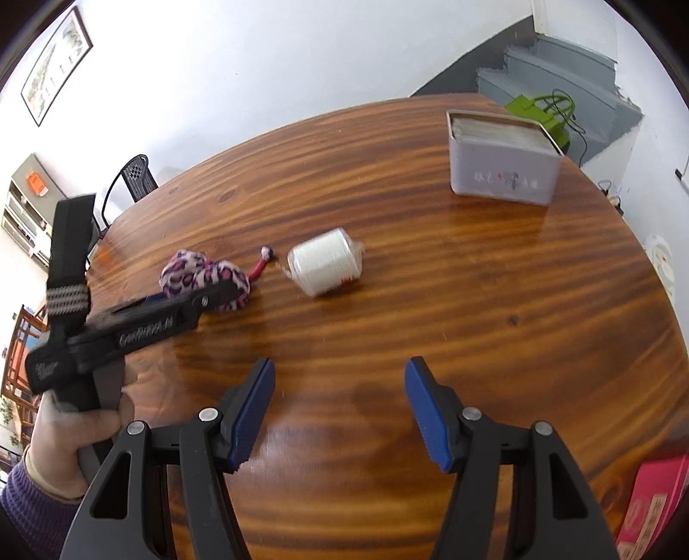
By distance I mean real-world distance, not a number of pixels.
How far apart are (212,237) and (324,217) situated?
0.15 meters

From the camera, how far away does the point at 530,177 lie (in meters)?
0.17

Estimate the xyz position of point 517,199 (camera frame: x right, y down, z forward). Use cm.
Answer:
(17.0, -9.0, 19.8)

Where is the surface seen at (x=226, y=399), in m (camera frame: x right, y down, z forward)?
(-0.041, 0.038, 0.085)

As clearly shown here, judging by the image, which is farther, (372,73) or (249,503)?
(372,73)

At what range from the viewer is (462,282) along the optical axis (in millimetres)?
177

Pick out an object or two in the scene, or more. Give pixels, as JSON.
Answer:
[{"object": "pink box", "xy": [650, 508]}]

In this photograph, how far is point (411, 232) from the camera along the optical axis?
0.21 metres

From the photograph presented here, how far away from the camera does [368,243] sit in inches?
8.60

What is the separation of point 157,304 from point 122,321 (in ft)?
0.09

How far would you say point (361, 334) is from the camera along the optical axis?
6.99 inches

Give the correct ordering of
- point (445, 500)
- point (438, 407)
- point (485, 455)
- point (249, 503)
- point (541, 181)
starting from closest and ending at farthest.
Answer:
point (485, 455), point (438, 407), point (445, 500), point (249, 503), point (541, 181)

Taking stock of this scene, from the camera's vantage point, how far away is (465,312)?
164 mm

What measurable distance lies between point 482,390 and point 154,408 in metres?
0.27

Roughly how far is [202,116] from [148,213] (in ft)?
4.77

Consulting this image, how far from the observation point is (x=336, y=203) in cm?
25.8

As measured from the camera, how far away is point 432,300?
17.6 cm
